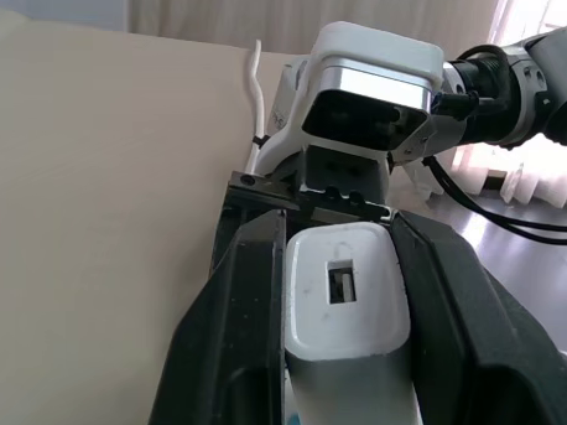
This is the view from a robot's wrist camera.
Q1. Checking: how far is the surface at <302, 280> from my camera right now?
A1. around 8.7 centimetres

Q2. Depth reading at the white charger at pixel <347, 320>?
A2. around 8.0 centimetres

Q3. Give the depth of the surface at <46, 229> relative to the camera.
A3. around 25.6 centimetres

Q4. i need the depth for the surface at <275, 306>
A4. around 6.9 centimetres

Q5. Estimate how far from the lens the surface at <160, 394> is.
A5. around 6.1 centimetres

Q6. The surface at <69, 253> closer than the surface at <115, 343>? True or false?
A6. false

